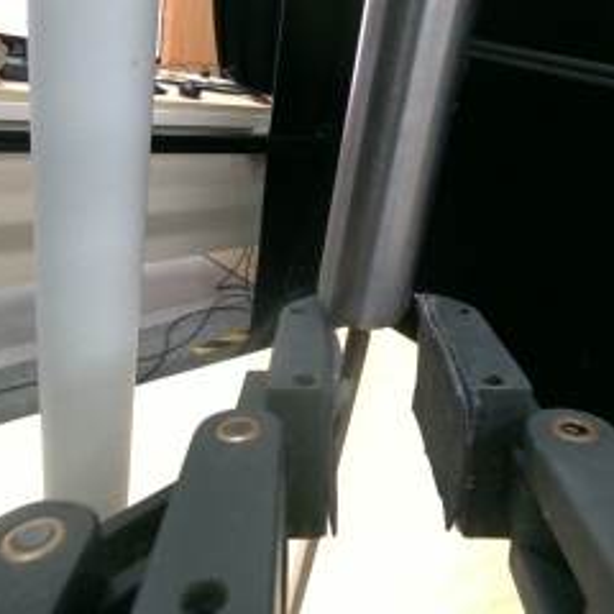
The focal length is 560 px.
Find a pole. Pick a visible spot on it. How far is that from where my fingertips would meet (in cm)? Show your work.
Where the fingertips would meet: at (370, 344), depth ≈ 11.4 cm
Pole: at (90, 231), depth ≈ 9.6 cm
Forward = object depth - fingertip depth = 9.6 - 11.4 = -1.8 cm
Right of the fingertips ≈ -5.0 cm
Down from the fingertips ≈ -2.1 cm
Distance = √(forward² + right² + down²) = √((-1.8)² + (-5.0)² + (-2.1)²) = 5.7 cm
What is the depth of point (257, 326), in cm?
161.6
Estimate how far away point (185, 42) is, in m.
2.040
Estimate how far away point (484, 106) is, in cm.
126.4
